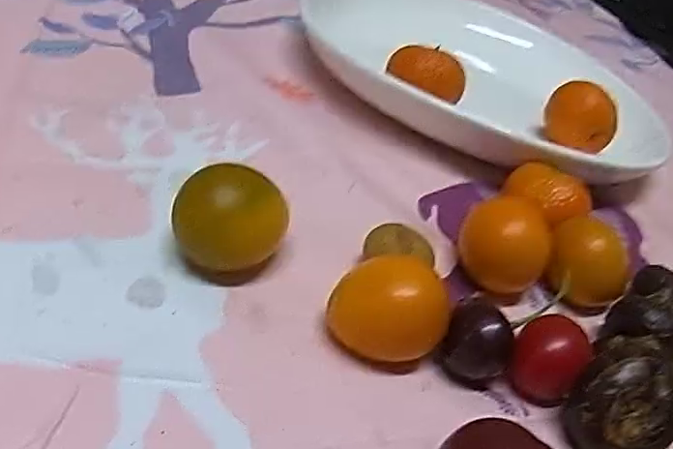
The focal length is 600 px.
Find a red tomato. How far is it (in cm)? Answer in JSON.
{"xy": [551, 353], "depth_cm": 19.0}
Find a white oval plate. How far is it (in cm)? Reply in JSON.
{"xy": [358, 21], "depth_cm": 38.6}
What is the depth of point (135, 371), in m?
0.170
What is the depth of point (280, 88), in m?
0.308
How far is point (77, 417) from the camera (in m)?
0.153
